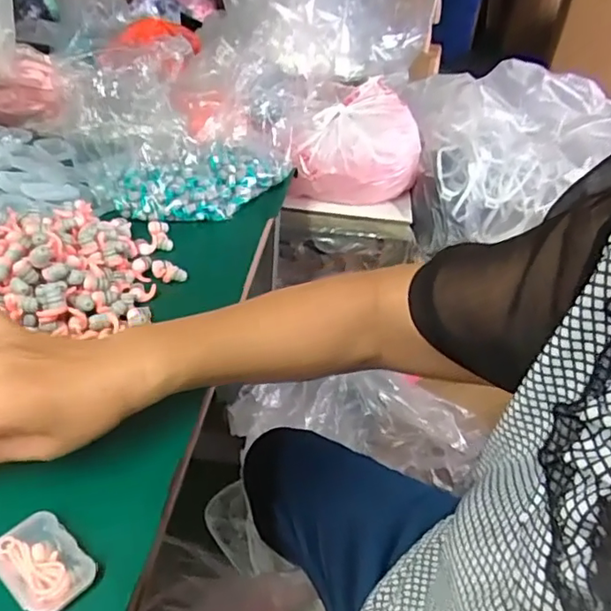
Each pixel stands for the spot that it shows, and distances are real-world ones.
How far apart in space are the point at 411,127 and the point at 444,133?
0.378 feet

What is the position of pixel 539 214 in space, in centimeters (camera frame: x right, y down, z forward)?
(34.8, -13.6, 85.5)

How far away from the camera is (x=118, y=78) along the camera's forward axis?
26.15 inches

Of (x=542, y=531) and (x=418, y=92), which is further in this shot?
(x=418, y=92)

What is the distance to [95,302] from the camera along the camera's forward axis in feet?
1.539

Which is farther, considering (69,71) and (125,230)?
(69,71)

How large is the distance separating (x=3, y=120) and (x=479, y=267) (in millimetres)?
776

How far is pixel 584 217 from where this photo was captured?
0.940 ft

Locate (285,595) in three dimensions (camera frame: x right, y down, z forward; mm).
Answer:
(-21, 300, 595)

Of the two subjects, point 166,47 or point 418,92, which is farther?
point 418,92

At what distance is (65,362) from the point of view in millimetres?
334

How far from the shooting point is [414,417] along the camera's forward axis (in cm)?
94.1

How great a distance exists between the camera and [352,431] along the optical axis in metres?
0.995

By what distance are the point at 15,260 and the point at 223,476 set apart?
0.729 meters

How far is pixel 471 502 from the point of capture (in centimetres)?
33.4

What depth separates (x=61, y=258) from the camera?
477 millimetres

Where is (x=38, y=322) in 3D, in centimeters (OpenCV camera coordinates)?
(-20.6, 1.3, 44.3)

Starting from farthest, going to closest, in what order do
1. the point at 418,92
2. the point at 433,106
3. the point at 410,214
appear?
1. the point at 418,92
2. the point at 433,106
3. the point at 410,214

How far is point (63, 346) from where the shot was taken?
34.4 cm

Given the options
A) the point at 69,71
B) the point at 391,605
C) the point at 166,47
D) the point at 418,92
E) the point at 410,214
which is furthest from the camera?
the point at 418,92

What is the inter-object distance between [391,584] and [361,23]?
976mm

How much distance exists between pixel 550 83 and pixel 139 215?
71.0 cm

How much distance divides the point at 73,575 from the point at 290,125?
1.827ft
